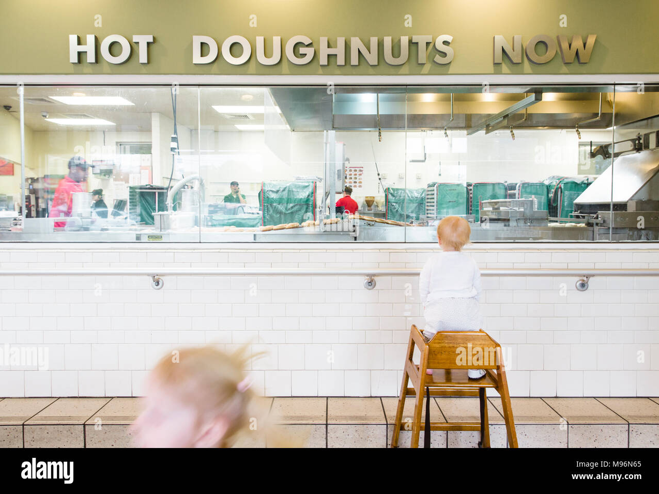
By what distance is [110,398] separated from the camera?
3.22 meters

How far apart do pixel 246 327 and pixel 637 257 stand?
2.79 m

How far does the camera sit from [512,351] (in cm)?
322

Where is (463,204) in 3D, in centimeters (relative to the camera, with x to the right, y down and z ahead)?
(112, -35, 382)

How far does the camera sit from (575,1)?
314cm

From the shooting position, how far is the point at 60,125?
3.53 m

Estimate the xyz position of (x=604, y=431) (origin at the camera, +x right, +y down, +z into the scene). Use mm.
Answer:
(1647, 1104, 2738)

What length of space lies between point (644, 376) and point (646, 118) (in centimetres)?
195

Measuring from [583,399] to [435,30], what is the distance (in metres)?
2.75

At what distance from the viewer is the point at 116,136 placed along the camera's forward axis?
3.64 meters

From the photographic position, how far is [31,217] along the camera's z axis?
342cm

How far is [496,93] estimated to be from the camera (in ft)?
11.3

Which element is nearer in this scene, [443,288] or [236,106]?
[443,288]

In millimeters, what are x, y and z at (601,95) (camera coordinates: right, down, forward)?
(2026, -1125, 3400)

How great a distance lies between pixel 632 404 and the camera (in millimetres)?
3052

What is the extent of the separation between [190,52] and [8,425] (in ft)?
8.70

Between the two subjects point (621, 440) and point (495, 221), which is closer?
point (621, 440)

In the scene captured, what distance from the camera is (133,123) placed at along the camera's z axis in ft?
11.8

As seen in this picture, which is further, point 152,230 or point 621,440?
point 152,230

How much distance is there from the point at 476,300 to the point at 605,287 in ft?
4.39

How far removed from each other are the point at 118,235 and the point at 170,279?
55 centimetres
